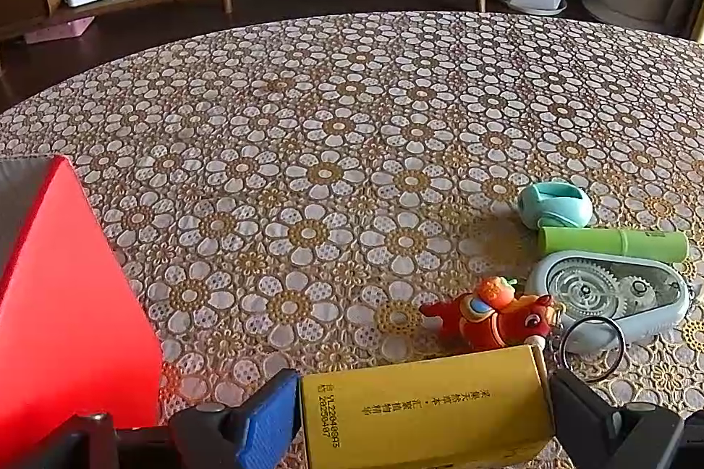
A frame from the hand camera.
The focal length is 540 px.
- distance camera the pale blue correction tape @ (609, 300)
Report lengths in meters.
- 0.232m
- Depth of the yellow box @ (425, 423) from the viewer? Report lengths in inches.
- 5.1in
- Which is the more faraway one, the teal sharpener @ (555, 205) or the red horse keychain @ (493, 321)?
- The teal sharpener
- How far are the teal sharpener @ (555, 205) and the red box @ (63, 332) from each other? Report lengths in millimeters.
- 216mm
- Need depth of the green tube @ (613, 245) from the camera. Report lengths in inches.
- 9.9in
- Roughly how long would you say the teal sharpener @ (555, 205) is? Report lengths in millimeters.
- 38mm
